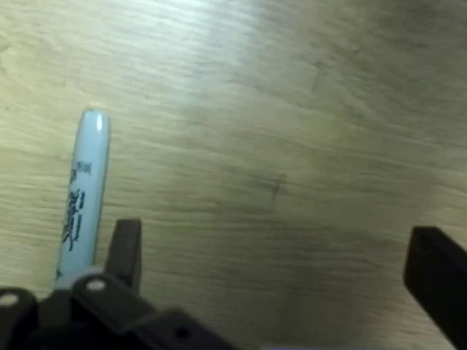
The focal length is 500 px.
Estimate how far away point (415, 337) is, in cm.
29.2
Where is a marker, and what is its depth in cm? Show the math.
Location: (89, 161)
Edge pixels: (67, 198), (101, 203)
Size in pixels = √((101 - 67)² + (203 - 198)²) = 34 px
Real size ≈ 1.8 cm
Distance from the camera = focal length · real size / size in pixels = 500 · 1.8 / 34 = 26.5 cm
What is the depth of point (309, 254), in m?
0.277
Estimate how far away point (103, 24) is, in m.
0.244
